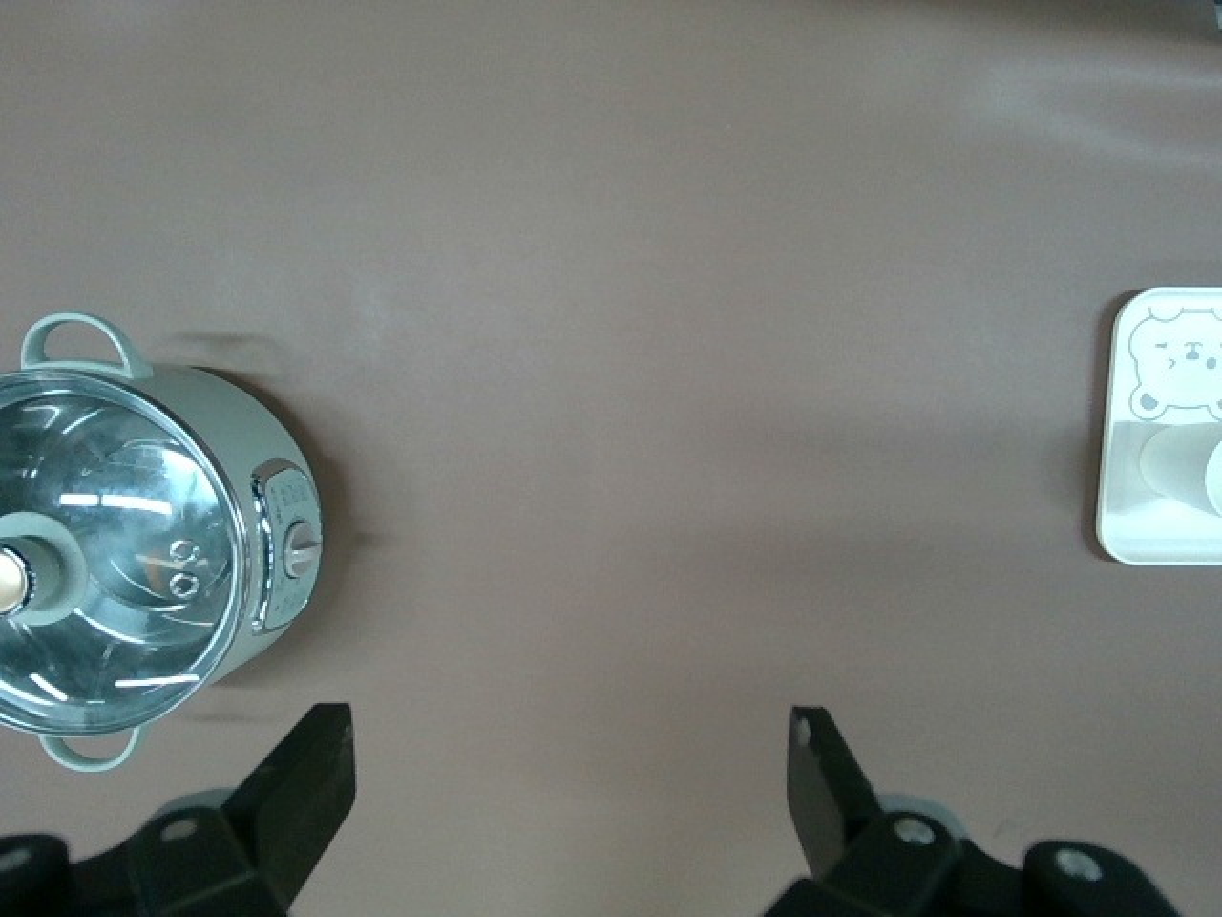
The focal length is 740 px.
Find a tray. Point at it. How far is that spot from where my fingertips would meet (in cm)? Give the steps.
Where the fingertips would meet: at (570, 746), depth ≈ 16.4 cm
Tray: at (1158, 539), depth ≈ 59.8 cm
Forward = object depth − fingertip depth = 59.8 − 16.4 = 43.4 cm
Right of the fingertips ≈ 45.1 cm
Down from the fingertips ≈ -0.3 cm
Total distance = √(forward² + right² + down²) = √(43.4² + 45.1² + (-0.3)²) = 62.6 cm
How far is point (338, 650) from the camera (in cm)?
62.0
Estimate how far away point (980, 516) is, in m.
0.604
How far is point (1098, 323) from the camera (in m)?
0.586
